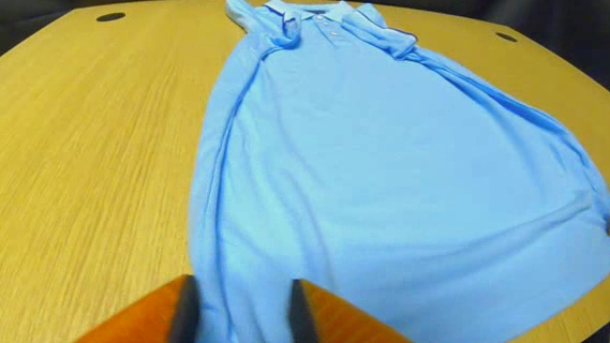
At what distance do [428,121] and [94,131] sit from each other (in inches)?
10.88

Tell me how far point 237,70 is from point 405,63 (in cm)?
19.7

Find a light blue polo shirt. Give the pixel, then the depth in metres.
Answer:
[377, 187], 0.215 metres

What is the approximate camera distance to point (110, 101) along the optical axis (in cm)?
26.6

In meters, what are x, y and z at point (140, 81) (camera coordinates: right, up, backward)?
(-0.159, 0.099, -0.297)

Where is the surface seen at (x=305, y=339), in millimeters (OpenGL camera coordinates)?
(2, -66, -106)

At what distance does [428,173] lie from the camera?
0.229m

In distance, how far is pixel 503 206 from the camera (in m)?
0.211

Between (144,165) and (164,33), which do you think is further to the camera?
(164,33)

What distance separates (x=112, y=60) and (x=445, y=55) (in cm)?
44.7

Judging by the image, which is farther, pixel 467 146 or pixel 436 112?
pixel 436 112

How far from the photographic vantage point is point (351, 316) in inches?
4.57

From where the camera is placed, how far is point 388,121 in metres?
0.274

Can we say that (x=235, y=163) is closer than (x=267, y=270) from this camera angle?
No

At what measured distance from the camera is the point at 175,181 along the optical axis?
204 millimetres

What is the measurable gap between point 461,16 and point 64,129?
898 millimetres

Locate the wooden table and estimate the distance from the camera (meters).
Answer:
(13, 165), 0.188 meters

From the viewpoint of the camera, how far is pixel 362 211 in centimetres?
19.8

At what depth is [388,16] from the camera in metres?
0.588
